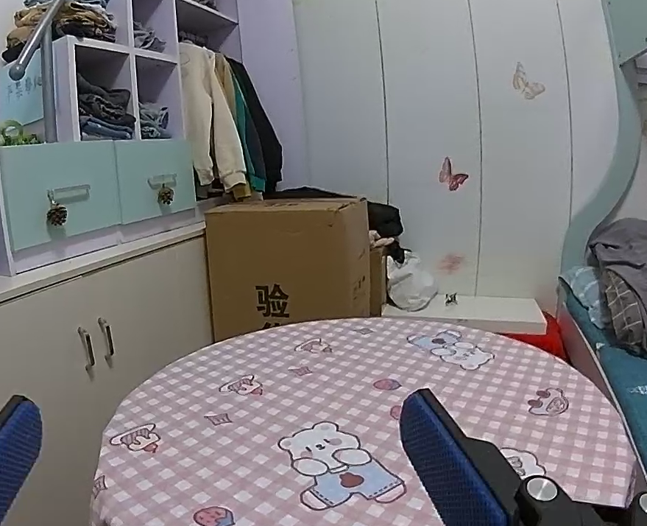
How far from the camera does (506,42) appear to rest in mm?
1591

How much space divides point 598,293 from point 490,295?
0.51m

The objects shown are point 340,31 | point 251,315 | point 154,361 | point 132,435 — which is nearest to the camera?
point 132,435

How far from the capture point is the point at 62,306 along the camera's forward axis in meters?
0.86

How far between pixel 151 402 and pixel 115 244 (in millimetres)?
792

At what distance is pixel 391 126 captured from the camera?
5.955 feet

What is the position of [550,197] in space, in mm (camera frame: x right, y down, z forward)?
(946, -259, 1684)

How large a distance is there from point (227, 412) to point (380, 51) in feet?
5.54

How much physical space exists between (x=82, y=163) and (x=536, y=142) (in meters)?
1.63

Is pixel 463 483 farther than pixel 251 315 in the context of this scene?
No

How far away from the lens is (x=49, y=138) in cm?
95.7

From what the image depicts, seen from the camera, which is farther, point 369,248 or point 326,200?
point 369,248

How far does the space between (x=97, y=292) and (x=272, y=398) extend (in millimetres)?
668

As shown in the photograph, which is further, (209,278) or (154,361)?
(209,278)

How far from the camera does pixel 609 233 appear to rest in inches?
59.65

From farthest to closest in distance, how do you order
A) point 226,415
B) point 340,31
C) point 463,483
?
point 340,31, point 226,415, point 463,483

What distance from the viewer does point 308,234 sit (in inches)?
50.22

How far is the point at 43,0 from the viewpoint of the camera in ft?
3.28

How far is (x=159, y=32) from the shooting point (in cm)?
136.9

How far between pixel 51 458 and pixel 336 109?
1.65 meters

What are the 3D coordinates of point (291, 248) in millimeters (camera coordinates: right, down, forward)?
(-90, -41, 1296)

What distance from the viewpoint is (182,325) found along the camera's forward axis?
1.30 metres

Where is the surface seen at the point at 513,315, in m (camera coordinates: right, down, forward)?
(0.727, 0.190, 1.605)
